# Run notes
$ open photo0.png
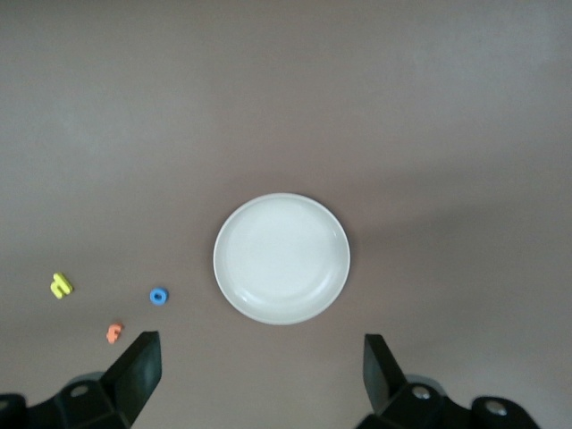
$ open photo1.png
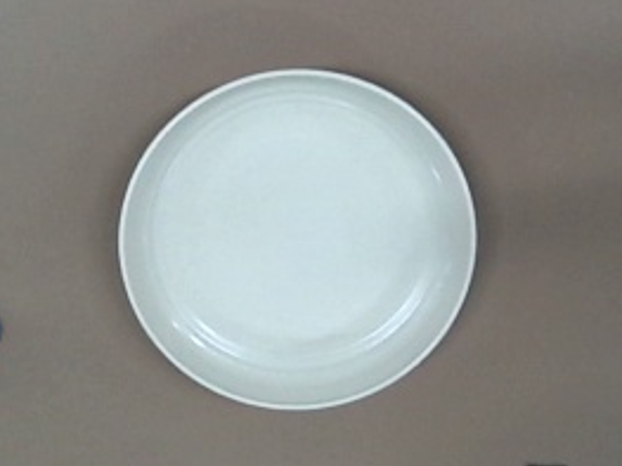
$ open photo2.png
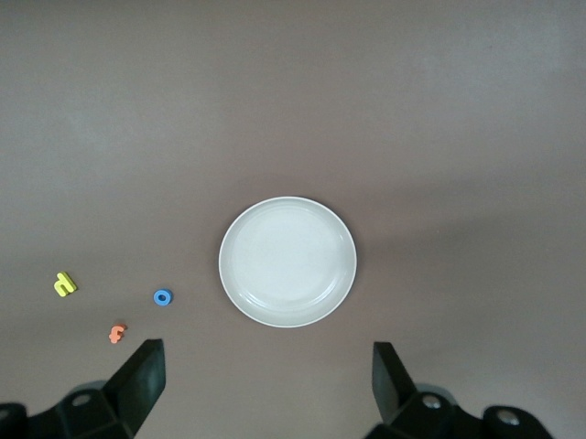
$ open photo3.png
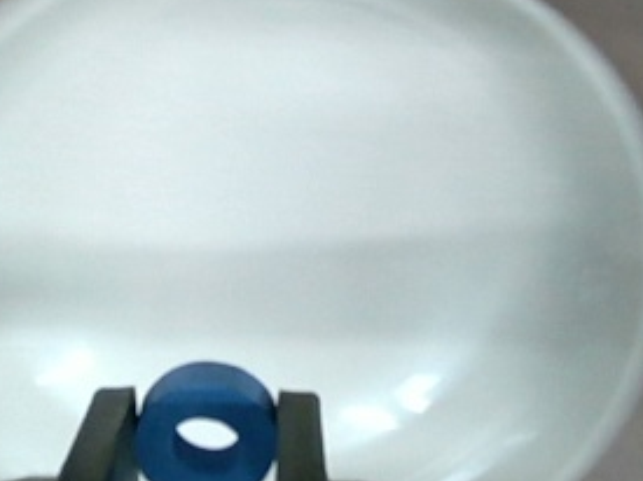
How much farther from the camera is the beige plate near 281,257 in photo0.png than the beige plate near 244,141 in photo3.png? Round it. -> 12 inches.
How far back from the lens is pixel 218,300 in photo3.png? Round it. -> 10 inches.
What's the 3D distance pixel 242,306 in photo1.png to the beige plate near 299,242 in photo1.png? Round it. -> 2 inches.
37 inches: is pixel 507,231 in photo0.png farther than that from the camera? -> No.
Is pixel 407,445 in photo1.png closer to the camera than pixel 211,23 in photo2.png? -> No.
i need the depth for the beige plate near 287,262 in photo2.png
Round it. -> 21 inches.
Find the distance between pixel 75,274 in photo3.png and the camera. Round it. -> 9 inches.
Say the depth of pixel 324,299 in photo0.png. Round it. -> 21 inches.
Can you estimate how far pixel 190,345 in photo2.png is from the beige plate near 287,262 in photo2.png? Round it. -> 8 inches.
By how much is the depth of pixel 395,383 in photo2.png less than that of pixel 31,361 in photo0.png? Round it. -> 17 inches.
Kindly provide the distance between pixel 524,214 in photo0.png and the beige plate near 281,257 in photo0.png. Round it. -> 15 inches.
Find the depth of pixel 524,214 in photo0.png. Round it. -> 21 inches.
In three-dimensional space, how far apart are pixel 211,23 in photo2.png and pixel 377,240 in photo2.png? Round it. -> 15 inches.
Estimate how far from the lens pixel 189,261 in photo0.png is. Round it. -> 20 inches.
